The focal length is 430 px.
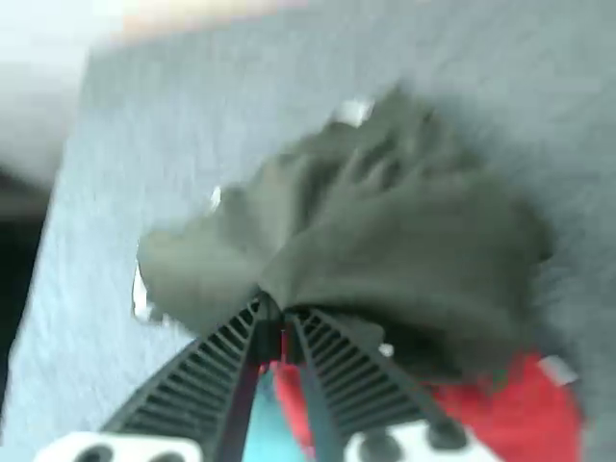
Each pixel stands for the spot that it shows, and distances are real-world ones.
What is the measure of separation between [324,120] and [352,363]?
0.26m

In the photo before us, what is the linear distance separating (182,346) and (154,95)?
0.752ft

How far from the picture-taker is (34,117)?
0.70 meters

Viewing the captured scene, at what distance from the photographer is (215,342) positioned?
0.11 m

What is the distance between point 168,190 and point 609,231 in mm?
315

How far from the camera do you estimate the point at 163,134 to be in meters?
0.39

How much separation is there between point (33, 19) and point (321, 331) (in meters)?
0.55

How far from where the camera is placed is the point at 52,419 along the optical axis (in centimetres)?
35.3

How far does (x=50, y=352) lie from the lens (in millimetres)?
372

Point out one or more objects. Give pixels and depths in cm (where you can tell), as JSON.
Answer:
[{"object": "dark green shirt", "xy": [385, 242]}, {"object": "red shirt", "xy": [519, 415], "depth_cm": 19.6}]

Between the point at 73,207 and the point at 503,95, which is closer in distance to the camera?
the point at 503,95

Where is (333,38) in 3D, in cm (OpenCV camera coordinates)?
(2.1, -15.3, 34.5)

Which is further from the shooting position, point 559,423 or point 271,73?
point 271,73

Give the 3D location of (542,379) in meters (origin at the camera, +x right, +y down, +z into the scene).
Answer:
(0.111, 0.070, 0.206)

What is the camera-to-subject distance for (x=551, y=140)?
0.880 ft

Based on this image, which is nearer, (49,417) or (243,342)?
(243,342)

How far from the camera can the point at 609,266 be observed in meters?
0.24

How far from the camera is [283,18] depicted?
0.37 m
